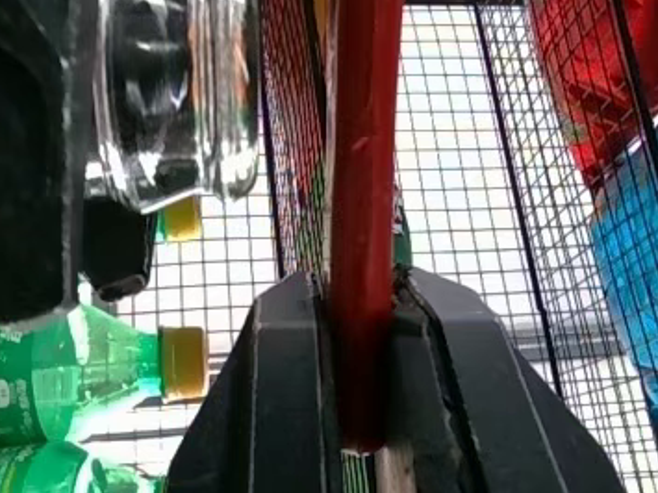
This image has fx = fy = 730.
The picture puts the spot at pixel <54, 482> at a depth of 264 mm.
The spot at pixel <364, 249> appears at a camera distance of 79 mm.
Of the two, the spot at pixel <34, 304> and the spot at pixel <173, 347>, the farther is the spot at pixel <173, 347>.
